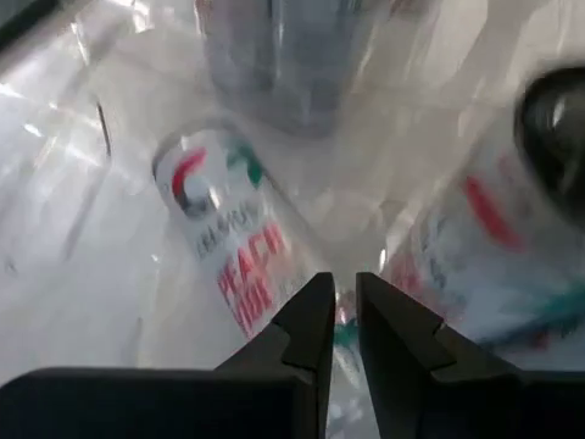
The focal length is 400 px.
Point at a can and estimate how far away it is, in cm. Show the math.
Pixel: (239, 223)
Edge pixels: (192, 248), (277, 191)
Apparent span = √((277 − 192)² + (248 − 191)²) = 102 px
True span ≈ 5.0 cm
Distance from the camera = focal length × true span / apparent span = 400 × 5.0 / 102 = 19.6 cm
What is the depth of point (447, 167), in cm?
27.3
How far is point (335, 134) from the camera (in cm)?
27.6
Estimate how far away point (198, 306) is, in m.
0.217
